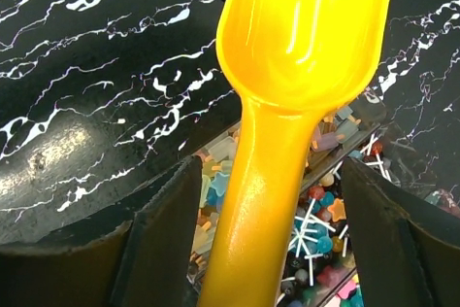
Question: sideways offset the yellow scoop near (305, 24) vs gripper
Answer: Close to 1.4 centimetres right.

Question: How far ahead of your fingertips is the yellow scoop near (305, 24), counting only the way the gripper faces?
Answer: About 4.3 centimetres along the axis.

